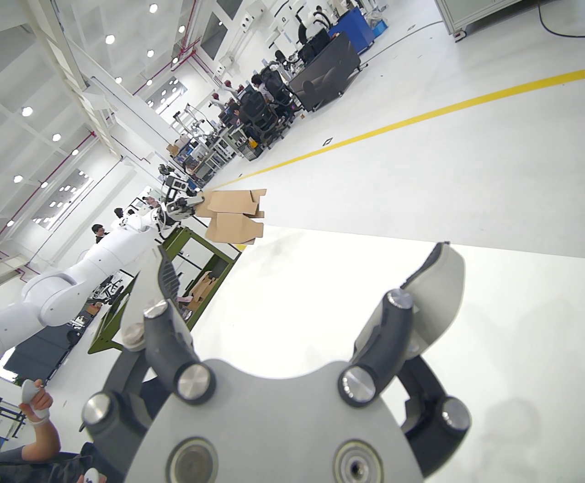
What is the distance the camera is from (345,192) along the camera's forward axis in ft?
5.79

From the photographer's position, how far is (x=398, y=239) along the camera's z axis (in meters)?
0.42

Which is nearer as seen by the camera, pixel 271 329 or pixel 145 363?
pixel 145 363

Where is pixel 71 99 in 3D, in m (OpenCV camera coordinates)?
(-5.044, -3.032, 4.646)

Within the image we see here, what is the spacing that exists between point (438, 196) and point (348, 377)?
137.1cm

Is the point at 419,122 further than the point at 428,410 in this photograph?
Yes

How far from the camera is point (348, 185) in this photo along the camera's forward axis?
1804 mm

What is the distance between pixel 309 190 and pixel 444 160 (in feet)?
3.89

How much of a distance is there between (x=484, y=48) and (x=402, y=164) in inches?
53.65

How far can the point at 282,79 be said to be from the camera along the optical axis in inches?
140.09

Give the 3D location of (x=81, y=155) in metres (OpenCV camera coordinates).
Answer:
(-5.798, -2.040, 5.754)

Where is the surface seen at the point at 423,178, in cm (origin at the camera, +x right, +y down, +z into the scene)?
(84.2, -30.6, 129.5)

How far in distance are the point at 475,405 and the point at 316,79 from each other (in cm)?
350.4

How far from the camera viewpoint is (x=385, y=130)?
1.94 metres

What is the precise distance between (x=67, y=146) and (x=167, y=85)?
10.684ft

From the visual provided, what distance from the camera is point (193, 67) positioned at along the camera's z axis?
6291mm

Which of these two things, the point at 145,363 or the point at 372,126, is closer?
the point at 145,363

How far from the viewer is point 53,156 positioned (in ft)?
17.27

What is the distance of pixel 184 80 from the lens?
20.477 feet

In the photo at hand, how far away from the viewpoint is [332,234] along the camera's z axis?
56.6 centimetres

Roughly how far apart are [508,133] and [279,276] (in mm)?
1448

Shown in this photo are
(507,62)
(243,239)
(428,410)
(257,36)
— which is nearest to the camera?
(428,410)

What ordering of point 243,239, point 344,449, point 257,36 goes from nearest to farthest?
1. point 344,449
2. point 243,239
3. point 257,36
